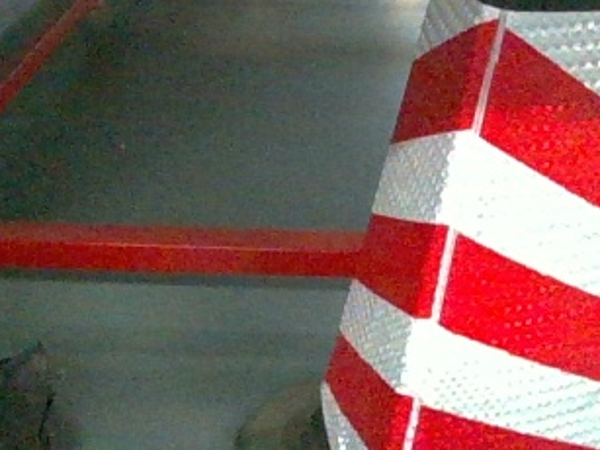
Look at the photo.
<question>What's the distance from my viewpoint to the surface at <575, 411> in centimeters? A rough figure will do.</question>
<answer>57</answer>
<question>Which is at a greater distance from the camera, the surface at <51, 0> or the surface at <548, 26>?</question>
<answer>surface at <51, 0></answer>
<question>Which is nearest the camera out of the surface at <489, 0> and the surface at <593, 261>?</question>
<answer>surface at <489, 0></answer>
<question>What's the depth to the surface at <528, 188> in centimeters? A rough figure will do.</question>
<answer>48</answer>
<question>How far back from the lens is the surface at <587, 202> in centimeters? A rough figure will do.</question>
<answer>49</answer>
